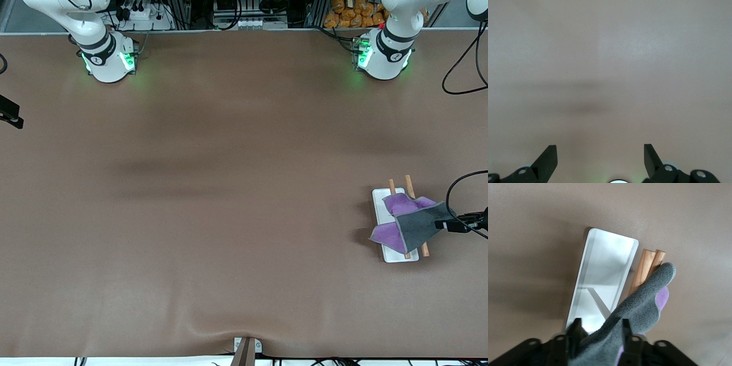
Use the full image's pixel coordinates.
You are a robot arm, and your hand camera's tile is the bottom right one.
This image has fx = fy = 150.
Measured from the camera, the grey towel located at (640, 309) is 188 mm away.
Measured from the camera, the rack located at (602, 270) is 299 mm away.
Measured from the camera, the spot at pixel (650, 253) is 169 mm away.
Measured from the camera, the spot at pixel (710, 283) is 507 mm away.
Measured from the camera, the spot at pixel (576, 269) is 277 mm away.
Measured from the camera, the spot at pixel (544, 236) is 232 mm away.
